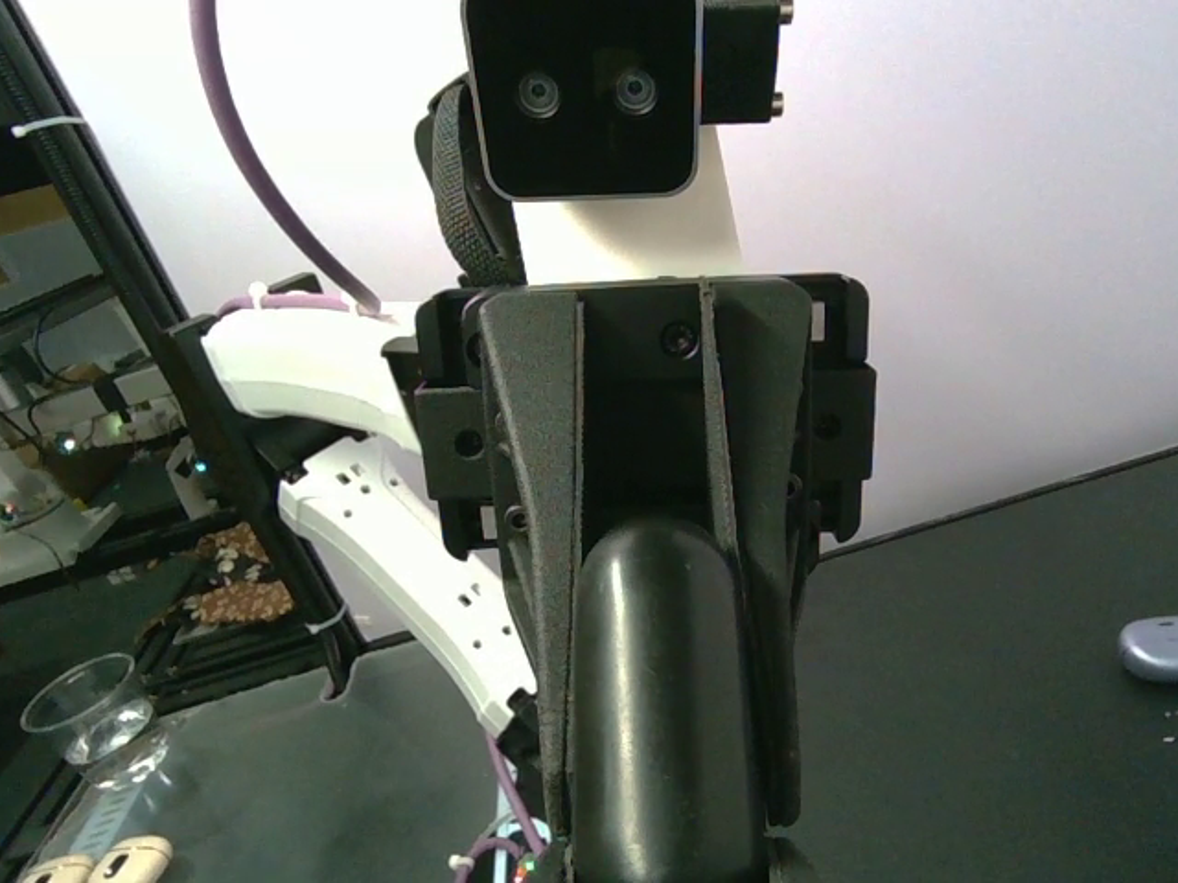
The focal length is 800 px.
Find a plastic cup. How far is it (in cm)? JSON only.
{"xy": [91, 709], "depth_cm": 69.3}
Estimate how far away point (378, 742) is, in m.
0.66
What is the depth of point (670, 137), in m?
0.15
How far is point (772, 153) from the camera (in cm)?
64.6
